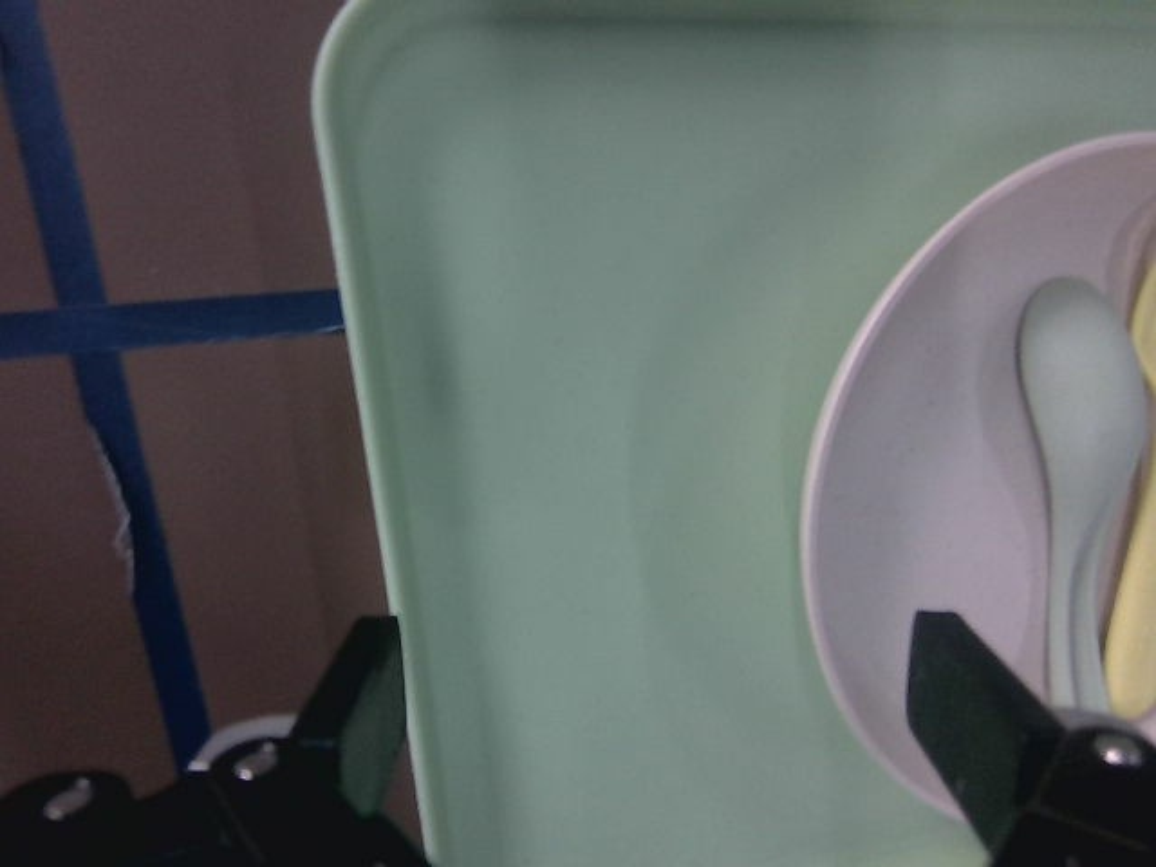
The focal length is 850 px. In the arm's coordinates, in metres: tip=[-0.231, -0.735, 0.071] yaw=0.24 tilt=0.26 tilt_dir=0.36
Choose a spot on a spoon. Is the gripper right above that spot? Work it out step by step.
Spoon: pixel (1081, 380)
Where the gripper would land: (583, 543)
Error right in the image ≈ 0.132 m
Error up in the image ≈ 0.039 m
Image right, in the arm's axes = (cos(yaw), sin(yaw)) = (cos(0.24), sin(0.24)) = (0.971, 0.238)
Image up, in the arm's axes = (-sin(yaw), cos(yaw)) = (-0.238, 0.971)
Move = error right × image right + error up × image up = 0.132 × (0.971, 0.238) + 0.039 × (-0.238, 0.971) = (0.119, 0.069) m
New position = tip + move = (-0.231, -0.735) + (0.119, 0.069) = (-0.112, -0.666) m
Length of the move = √(0.119² + 0.069²) = 0.138 m
Lined up (within 0.02 m)? 0.138 ≥ 0.02, so no
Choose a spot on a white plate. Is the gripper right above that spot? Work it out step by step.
White plate: pixel (925, 513)
Where the gripper would land: (583, 543)
Error right in the image ≈ 0.097 m
Error up in the image ≈ 0.001 m
Image right, in the arm's axes = (cos(yaw), sin(yaw)) = (cos(0.24), sin(0.24)) = (0.971, 0.238)
Image up, in the arm's axes = (-sin(yaw), cos(yaw)) = (-0.238, 0.971)
Move = error right × image right + error up × image up = 0.097 × (0.971, 0.238) + 0.001 × (-0.238, 0.971) = (0.094, 0.024) m
New position = tip + move = (-0.231, -0.735) + (0.094, 0.024) = (-0.137, -0.711) m
Length of the move = √(0.094² + 0.024²) = 0.097 m
Lined up (within 0.02 m)? 0.097 ≥ 0.02, so no
